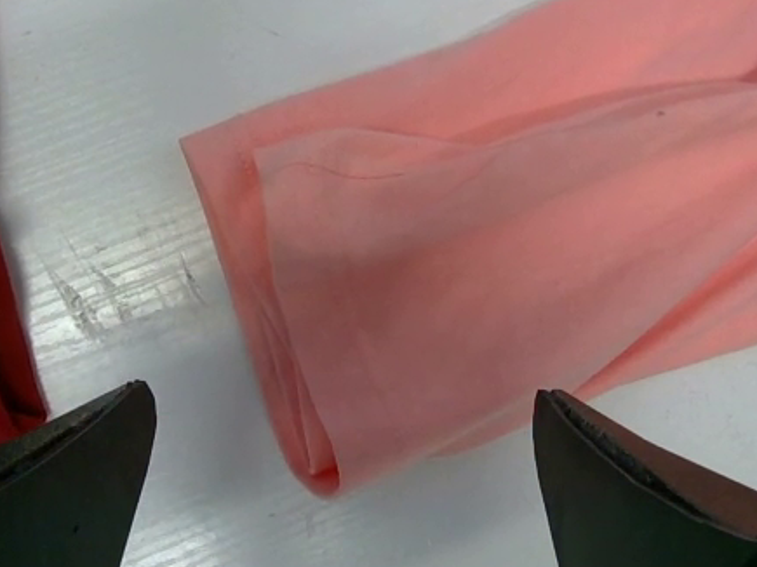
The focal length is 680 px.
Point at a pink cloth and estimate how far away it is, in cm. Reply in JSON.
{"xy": [662, 174], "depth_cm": 25.6}
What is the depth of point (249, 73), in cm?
23.9
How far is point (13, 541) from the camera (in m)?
0.091
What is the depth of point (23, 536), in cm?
9.4
